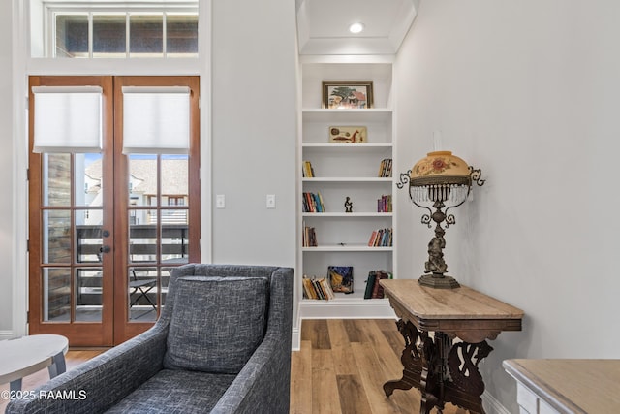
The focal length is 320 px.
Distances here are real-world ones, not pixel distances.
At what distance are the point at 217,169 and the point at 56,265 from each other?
165cm

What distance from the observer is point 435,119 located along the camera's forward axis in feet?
7.95

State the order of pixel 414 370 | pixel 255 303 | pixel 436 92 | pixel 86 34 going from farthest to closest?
pixel 86 34, pixel 436 92, pixel 414 370, pixel 255 303

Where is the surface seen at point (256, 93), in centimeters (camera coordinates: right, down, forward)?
(-45, -96, 270)

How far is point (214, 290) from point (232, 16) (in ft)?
7.70

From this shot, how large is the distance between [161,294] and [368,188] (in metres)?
2.43

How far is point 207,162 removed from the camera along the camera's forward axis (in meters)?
2.67

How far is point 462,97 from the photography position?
200cm

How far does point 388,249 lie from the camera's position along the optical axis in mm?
3467

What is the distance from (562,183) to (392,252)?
7.84ft

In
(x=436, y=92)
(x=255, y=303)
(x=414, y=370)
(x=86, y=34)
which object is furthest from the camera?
(x=86, y=34)

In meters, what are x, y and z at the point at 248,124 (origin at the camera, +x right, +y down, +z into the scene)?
(-0.52, -0.69, 2.69)

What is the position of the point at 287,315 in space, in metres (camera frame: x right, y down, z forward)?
(-0.11, 0.50, 1.48)

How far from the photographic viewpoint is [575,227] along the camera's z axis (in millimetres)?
1143

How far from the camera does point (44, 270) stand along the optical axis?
109 inches

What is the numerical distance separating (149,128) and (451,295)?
261 centimetres

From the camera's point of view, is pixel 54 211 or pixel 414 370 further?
pixel 54 211

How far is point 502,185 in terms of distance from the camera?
1.58 m

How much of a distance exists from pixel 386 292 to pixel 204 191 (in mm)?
1673

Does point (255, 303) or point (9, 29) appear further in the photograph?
point (9, 29)

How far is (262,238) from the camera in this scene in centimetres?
268

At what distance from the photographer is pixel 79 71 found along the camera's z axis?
2.75m
